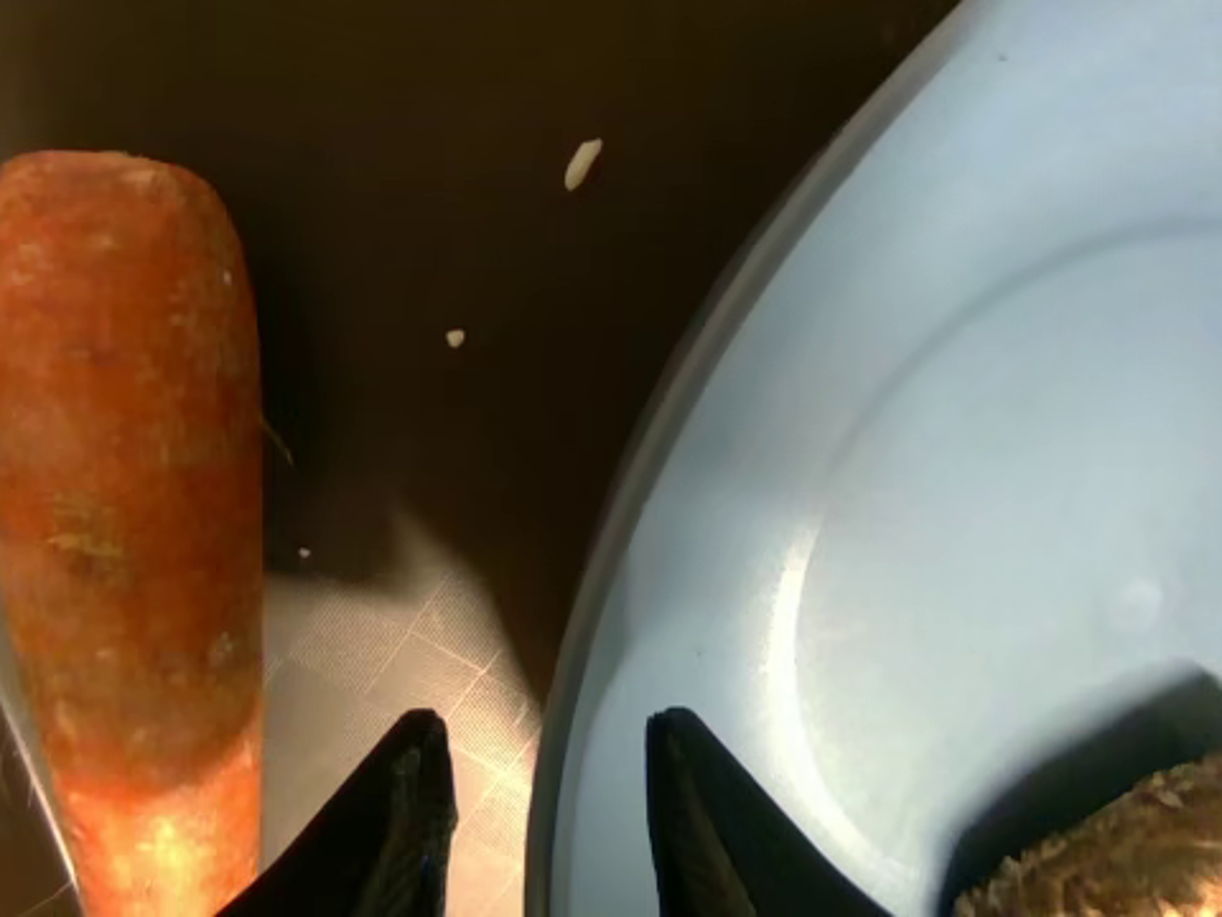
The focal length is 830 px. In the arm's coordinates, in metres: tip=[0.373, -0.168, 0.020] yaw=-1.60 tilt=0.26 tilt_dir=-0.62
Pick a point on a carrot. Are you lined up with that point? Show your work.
Carrot: pixel (103, 301)
Where the gripper would land: (517, 654)
Gap right in the picture: about -0.042 m
Gap up in the picture: about 0.051 m
Picture right, in the arm's axes = (cos(yaw), sin(yaw)) = (cos(-1.60), sin(-1.60)) = (-0.029, -1.000)
Picture up, in the arm's axes = (-sin(yaw), cos(yaw)) = (1.000, -0.029)
Move = gap right * picture right + gap up * picture up = -0.042 * (-0.029, -1.000) + 0.051 * (1.000, -0.029) = (0.052, 0.041) m
Target = tip + move = (0.373, -0.168) + (0.052, 0.041) = (0.425, -0.127) m
Length of the move = sqrt(0.052^2 + 0.041^2) = 0.066 m
Lined up (within 0.02 m)? 0.066 >= 0.02, so no
